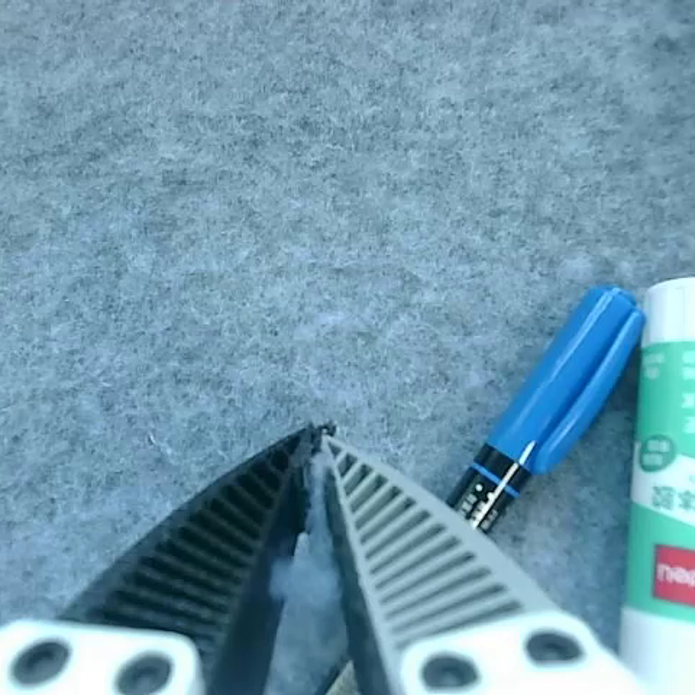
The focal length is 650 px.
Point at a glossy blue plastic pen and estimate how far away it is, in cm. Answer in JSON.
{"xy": [553, 391], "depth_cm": 12.2}
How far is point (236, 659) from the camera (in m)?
0.088
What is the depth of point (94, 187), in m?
0.178
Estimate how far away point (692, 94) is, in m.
0.154
